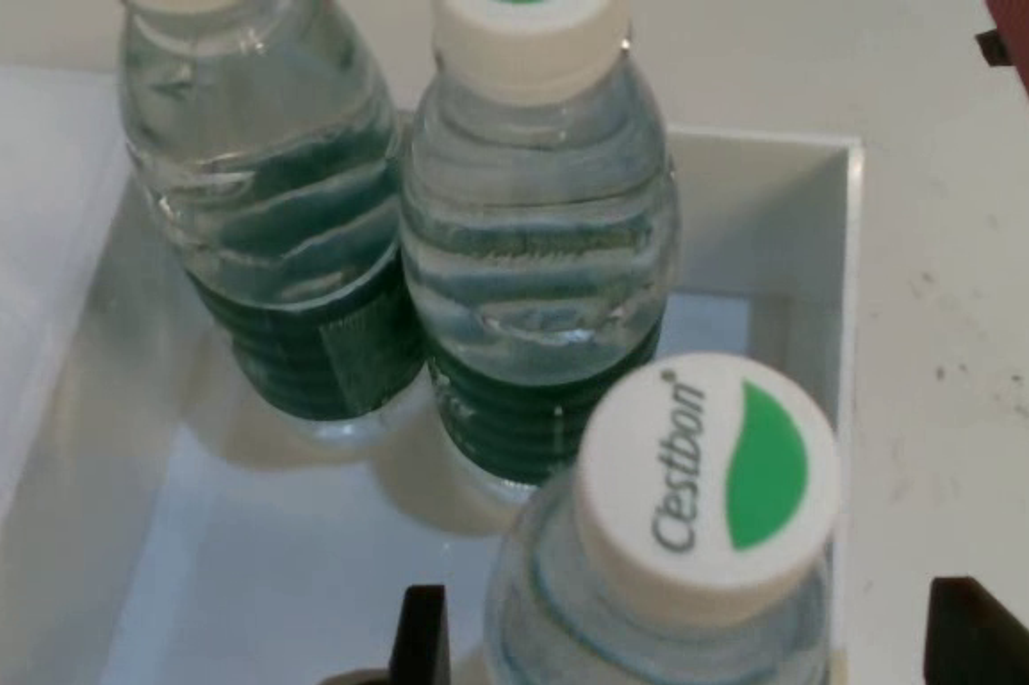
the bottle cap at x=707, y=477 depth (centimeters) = 13.1
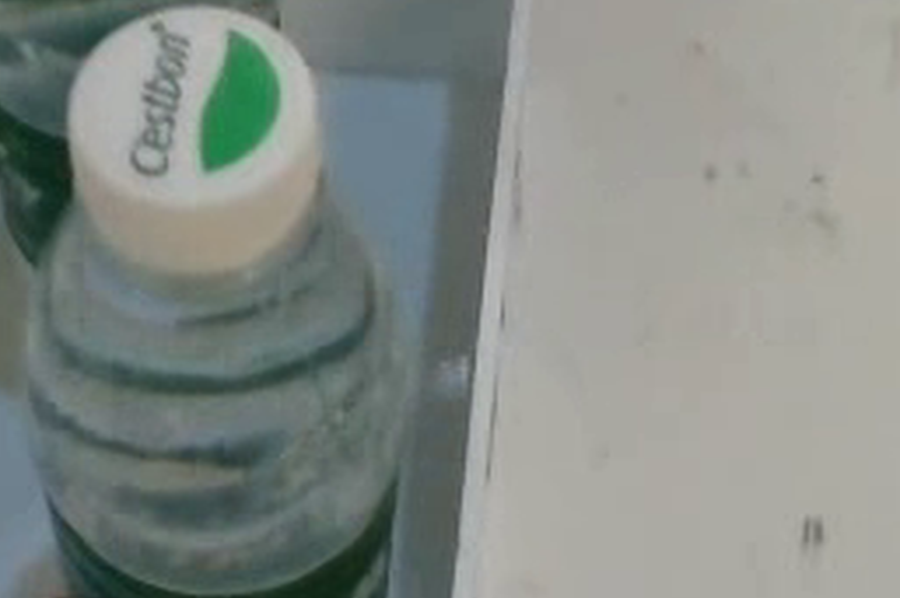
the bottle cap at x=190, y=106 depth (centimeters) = 27.0
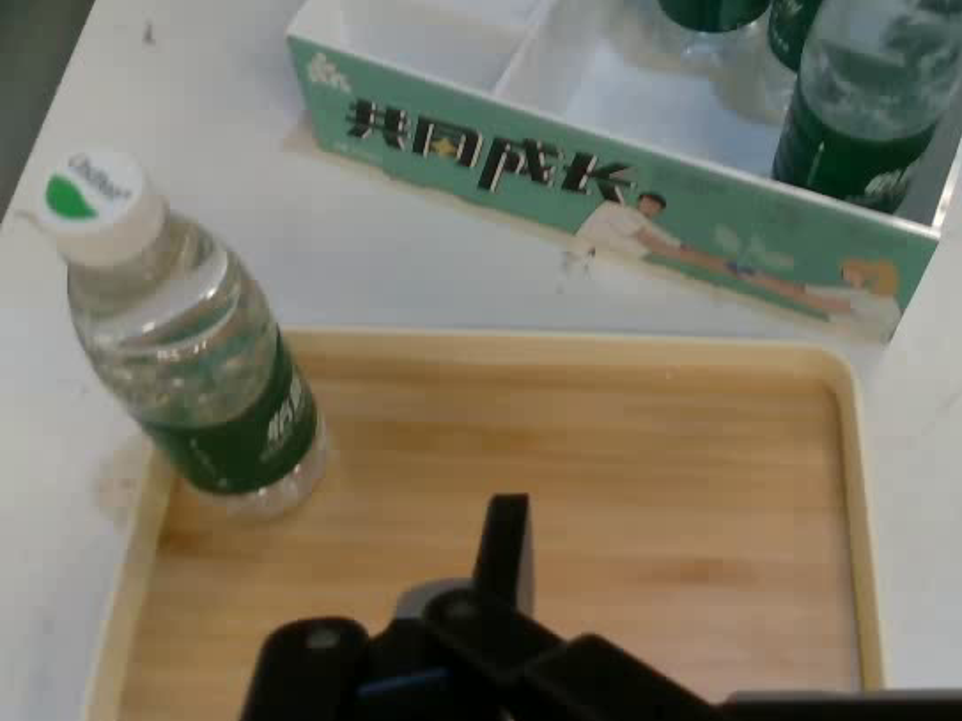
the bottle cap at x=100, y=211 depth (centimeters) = 30.0
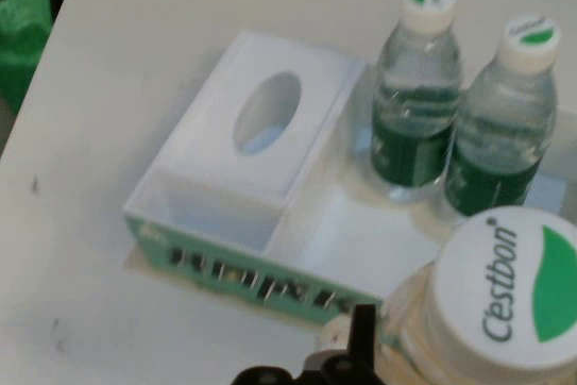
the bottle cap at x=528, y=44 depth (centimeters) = 35.2
